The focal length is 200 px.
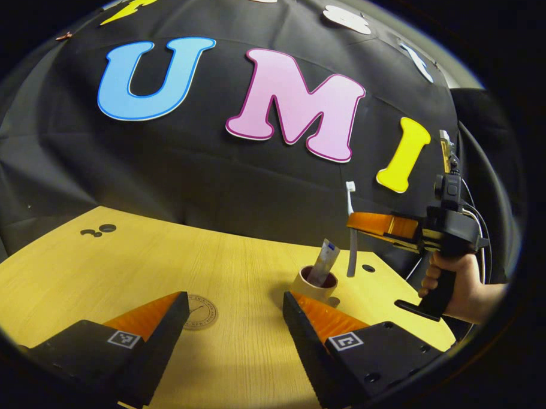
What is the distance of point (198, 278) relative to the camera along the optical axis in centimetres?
34.6

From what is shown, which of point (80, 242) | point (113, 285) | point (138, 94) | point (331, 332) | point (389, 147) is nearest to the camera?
point (331, 332)

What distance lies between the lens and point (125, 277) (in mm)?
262

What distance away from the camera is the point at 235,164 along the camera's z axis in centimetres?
48.6

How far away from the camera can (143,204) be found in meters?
0.51

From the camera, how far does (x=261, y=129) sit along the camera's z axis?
445 millimetres

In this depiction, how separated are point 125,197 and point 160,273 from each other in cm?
34.5

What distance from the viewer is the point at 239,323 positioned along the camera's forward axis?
26.2cm

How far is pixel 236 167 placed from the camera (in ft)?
1.61

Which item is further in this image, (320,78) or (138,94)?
(320,78)

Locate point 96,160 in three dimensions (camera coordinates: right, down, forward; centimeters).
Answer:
(-51.4, -16.3, 37.7)

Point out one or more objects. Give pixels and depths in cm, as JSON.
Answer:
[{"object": "toothpaste tube", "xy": [324, 259], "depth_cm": 31.4}, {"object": "round coaster", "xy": [199, 311], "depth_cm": 25.9}, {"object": "wooden desktop", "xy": [144, 260], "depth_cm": 33.5}, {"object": "beige cup", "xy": [315, 283], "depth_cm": 32.0}]

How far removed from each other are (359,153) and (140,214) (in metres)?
0.74

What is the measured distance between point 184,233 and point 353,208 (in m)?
0.56

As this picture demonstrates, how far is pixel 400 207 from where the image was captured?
665mm

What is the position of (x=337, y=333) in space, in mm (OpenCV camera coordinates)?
(42, 83, 84)

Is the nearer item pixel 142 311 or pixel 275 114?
pixel 142 311

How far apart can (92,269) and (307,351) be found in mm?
407
